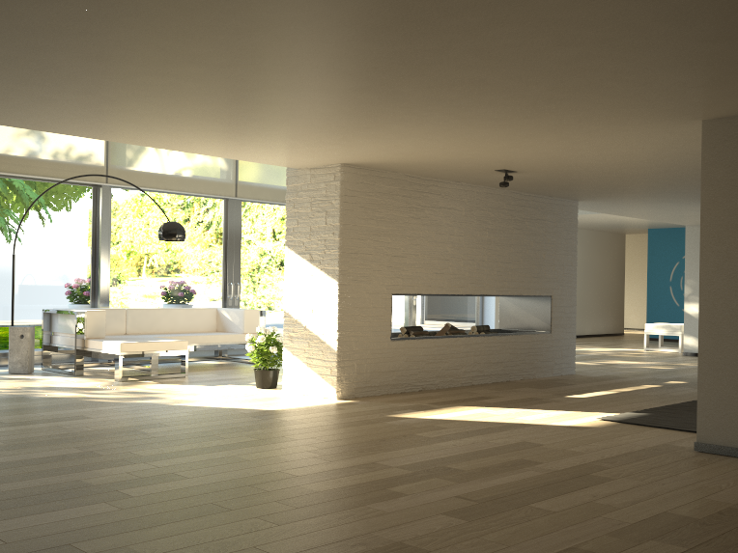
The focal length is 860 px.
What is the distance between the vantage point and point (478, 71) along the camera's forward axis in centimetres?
405

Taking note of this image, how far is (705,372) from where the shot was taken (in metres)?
5.06

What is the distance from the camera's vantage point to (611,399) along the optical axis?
7511 millimetres

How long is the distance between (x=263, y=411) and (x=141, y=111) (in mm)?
2403

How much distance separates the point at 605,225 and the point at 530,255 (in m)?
7.81

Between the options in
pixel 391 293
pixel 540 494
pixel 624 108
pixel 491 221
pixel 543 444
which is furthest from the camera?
pixel 491 221

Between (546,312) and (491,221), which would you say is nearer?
(491,221)

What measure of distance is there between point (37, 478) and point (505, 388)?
5050 millimetres

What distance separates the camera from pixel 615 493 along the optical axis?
156 inches

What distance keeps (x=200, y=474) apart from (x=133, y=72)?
78.1 inches

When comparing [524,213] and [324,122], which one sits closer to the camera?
[324,122]

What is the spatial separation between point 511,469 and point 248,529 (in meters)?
1.70

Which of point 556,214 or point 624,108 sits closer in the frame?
point 624,108

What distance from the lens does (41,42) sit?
3.64 metres

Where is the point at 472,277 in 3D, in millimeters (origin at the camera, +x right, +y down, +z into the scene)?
(1007, 10, 8354)

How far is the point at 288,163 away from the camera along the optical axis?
281 inches

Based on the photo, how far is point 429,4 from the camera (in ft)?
10.2

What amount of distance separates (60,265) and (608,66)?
292 inches

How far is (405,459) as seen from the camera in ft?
15.2

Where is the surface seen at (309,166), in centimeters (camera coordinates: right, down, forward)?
(-51, -94, 728)

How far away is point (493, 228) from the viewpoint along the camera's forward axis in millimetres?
8593

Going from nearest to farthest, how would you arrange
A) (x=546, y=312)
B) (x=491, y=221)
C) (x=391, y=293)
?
1. (x=391, y=293)
2. (x=491, y=221)
3. (x=546, y=312)

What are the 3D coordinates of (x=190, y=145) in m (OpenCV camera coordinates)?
(-1.31, -0.96, 6.26)
